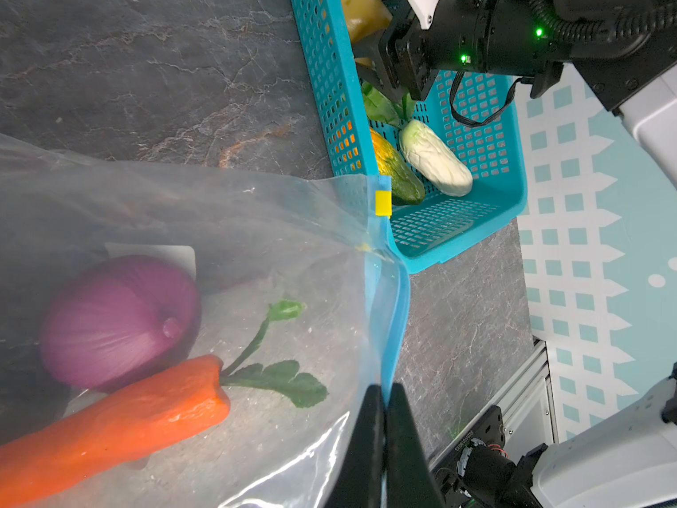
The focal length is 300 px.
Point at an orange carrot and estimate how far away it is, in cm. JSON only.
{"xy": [164, 409], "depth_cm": 15.5}
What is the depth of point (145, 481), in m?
0.215
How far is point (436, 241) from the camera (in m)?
0.289
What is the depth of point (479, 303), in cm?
50.4
